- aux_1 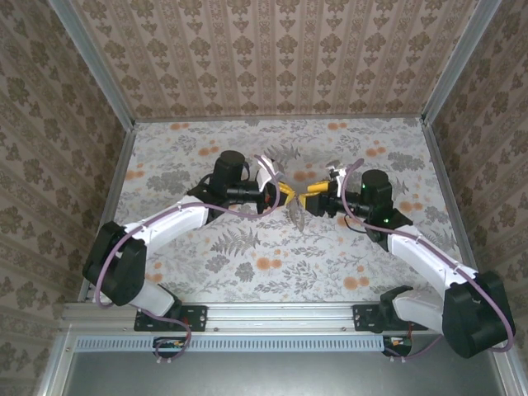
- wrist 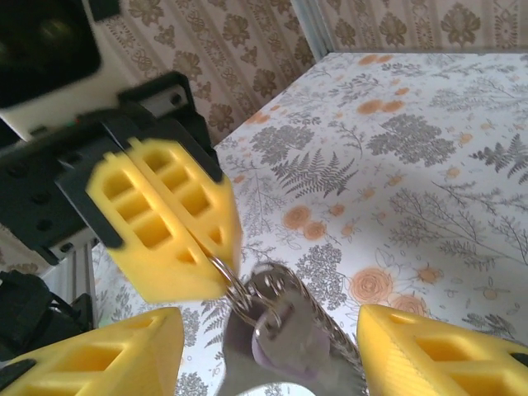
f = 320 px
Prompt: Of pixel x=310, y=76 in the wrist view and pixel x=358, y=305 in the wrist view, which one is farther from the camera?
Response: pixel x=310, y=76 in the wrist view

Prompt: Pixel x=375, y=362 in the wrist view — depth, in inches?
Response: 3.2 in

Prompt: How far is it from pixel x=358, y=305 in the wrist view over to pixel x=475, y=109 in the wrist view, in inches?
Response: 11.9 in

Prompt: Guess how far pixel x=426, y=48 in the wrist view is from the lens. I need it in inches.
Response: 24.1 in

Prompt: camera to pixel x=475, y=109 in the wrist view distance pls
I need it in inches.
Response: 16.2 in

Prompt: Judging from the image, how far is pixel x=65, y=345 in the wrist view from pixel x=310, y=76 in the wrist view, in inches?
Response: 29.5 in

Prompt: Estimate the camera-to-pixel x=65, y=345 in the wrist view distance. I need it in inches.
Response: 2.7 in

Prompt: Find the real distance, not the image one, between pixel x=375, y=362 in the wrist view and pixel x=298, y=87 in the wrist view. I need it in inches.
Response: 28.0 in

